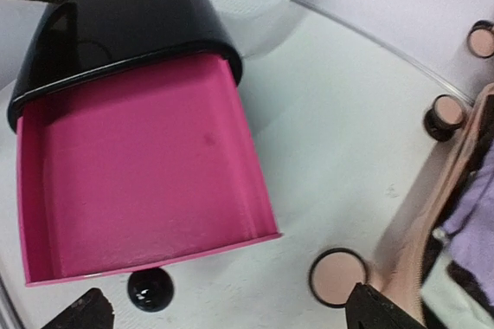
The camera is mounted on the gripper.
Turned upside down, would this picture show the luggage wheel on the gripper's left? yes
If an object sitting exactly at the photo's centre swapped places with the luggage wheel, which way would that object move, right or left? right
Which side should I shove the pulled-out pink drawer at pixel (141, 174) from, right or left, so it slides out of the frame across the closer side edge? right
